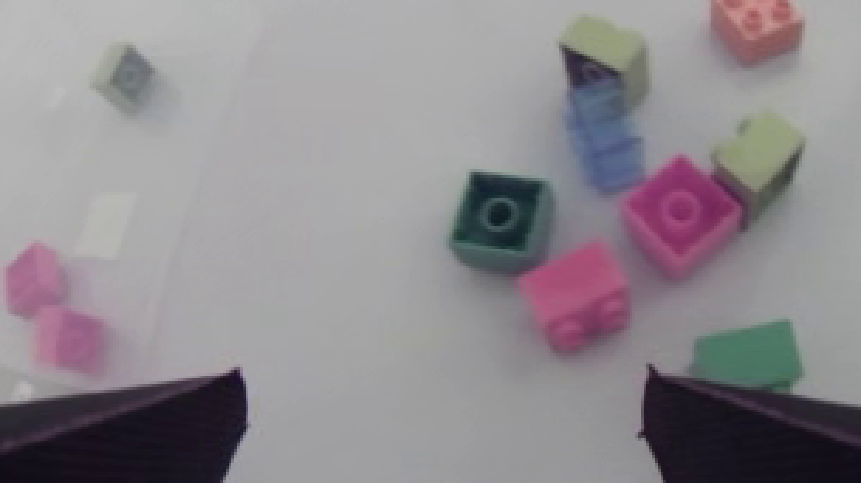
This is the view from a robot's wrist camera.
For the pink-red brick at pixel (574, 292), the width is 1.2 inches.
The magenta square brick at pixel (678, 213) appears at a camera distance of 8.6 inches.
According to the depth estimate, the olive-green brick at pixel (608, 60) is 9.3 inches from the camera.
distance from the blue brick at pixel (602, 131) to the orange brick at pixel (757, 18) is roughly 3.7 inches
